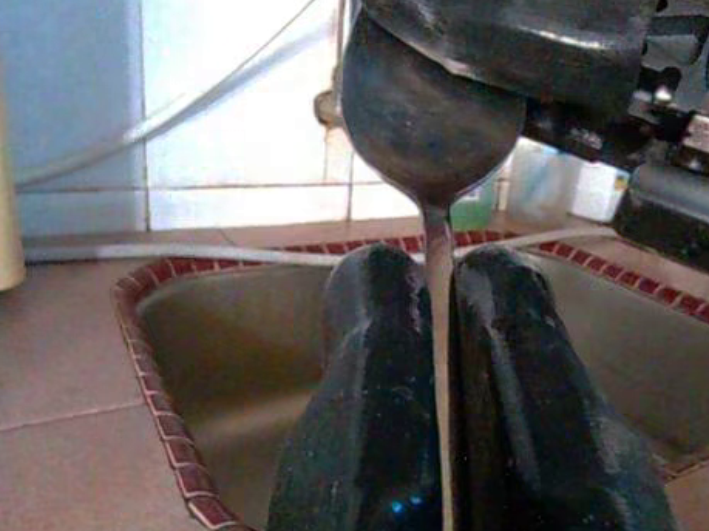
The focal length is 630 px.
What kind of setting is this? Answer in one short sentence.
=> It is a tiled counter with a metal sink set into it, in front of a tiled wall.
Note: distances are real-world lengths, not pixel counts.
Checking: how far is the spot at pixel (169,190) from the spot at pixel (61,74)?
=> 11.6cm
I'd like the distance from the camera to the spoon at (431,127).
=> 13.6cm
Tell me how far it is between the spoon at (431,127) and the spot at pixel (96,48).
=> 42.0cm
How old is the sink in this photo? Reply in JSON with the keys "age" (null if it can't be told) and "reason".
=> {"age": null, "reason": "The photo doesn't show how old the sink is."}
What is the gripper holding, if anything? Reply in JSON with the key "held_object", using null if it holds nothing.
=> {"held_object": "metal spoon"}
